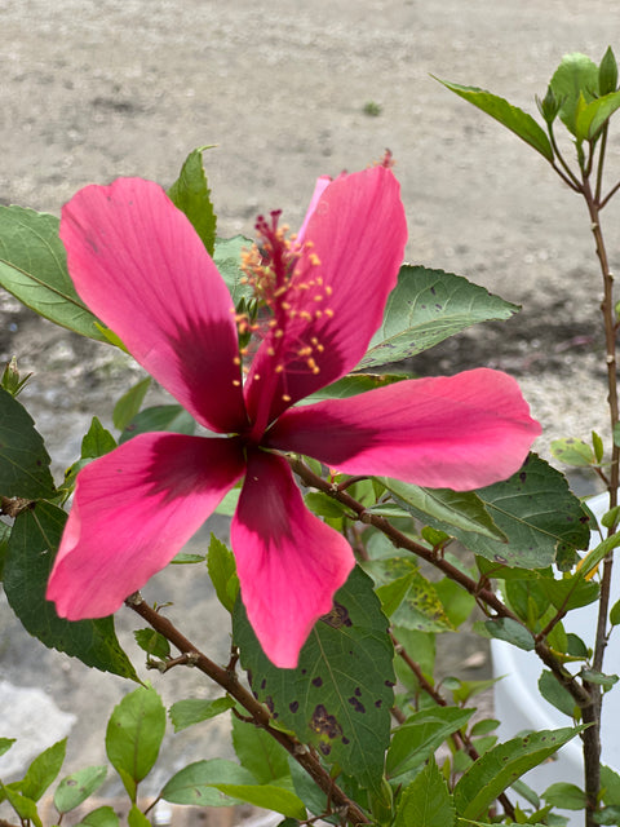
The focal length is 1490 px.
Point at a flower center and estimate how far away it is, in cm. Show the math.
Pixel: (284, 300)
Endpoints: (274, 211), (289, 399)
Span in pixels = √((289 - 274)² + (399 - 211)²) = 189 px
Actual span ≈ 4.7 cm
Depth = focal length · actual span / span in pixels = 1490 · 4.7 / 189 = 37.1 cm
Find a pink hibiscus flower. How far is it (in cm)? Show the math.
Pixel: (257, 411)
Endpoints: (110, 613), (350, 175)
Span in pixels = √((350 - 110)² + (613 - 175)²) = 499 px
Actual span ≈ 12.0 cm
Depth = focal length · actual span / span in pixels = 1490 · 12.0 / 499 = 35.8 cm
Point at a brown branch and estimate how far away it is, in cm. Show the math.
Pixel: (249, 706)
Endpoints: (131, 595), (368, 822)
Span in pixels = √((368 - 131)² + (822 - 595)²) = 328 px
Actual span ≈ 9.8 cm
Depth = focal length · actual span / span in pixels = 1490 · 9.8 / 328 = 44.5 cm
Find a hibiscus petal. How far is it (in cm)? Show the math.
Pixel: (419, 430)
Endpoints: (266, 436), (540, 428)
Span in pixels = √((540 - 266)² + (436 - 428)²) = 274 px
Actual span ≈ 6.4 cm
Depth = focal length · actual span / span in pixels = 1490 · 6.4 / 274 = 34.8 cm
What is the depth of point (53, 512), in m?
0.380
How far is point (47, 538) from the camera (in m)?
0.380
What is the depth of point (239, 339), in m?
0.383
